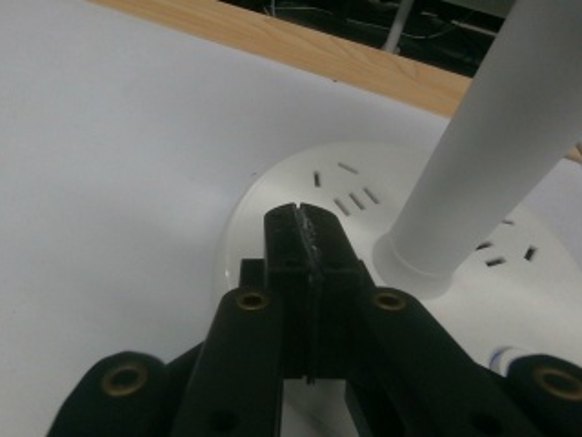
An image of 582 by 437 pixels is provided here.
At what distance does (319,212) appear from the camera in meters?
0.116

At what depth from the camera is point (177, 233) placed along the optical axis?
0.153 meters

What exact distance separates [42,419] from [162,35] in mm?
223

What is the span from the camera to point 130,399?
0.168 feet

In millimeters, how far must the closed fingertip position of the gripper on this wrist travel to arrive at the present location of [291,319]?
37

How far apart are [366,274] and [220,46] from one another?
0.695 ft

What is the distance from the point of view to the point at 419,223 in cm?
10.6

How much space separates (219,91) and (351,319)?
0.571 feet

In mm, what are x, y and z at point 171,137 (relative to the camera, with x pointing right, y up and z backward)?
(-58, 39, -187)

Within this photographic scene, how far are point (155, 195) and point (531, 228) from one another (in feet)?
0.466

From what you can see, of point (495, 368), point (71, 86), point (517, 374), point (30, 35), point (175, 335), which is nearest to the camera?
point (517, 374)

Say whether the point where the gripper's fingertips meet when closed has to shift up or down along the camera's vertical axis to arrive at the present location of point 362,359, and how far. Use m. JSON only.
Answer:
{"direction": "down", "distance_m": 0.019}

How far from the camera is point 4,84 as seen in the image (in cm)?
19.2

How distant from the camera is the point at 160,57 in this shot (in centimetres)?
22.9

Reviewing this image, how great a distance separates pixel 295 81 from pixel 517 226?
146 mm

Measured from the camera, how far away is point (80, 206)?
153mm

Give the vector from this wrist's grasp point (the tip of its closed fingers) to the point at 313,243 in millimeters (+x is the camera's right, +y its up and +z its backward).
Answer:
(6, 1, 25)

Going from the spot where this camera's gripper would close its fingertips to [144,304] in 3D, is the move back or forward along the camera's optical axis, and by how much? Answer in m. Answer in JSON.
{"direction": "forward", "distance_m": 0.020}

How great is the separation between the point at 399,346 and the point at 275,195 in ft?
0.260

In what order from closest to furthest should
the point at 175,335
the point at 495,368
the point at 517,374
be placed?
the point at 517,374 < the point at 495,368 < the point at 175,335

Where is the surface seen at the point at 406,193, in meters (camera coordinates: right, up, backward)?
(0.041, 0.009, -0.144)

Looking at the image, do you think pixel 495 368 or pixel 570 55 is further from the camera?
pixel 495 368

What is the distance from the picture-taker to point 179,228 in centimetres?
15.5

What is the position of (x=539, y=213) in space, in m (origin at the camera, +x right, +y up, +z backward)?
(0.117, 0.002, -0.197)

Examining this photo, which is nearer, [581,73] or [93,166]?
[581,73]

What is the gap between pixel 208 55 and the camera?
23.8cm

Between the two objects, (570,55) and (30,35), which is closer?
(570,55)
